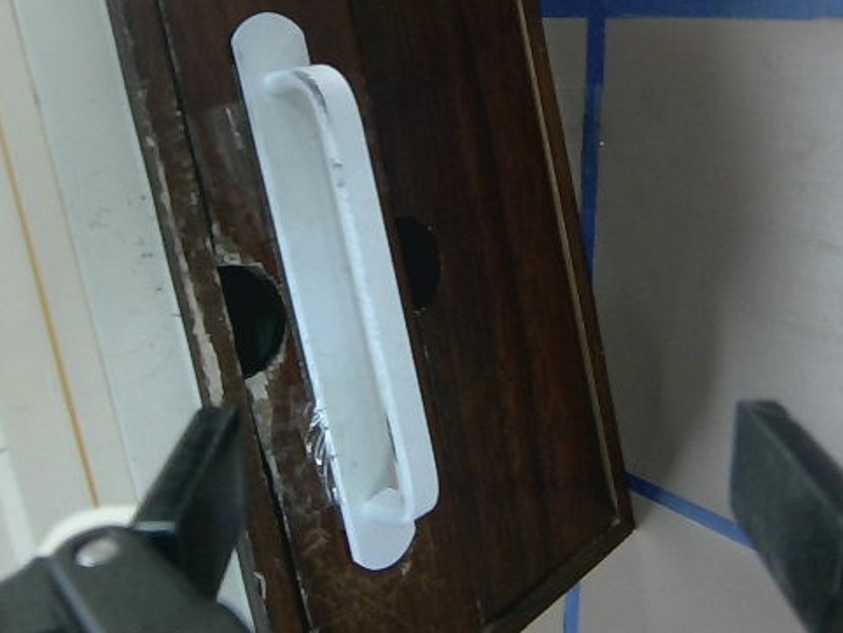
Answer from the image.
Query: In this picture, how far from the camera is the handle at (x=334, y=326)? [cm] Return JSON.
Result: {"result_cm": 28.6}
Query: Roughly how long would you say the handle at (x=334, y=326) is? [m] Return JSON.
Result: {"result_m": 0.201}
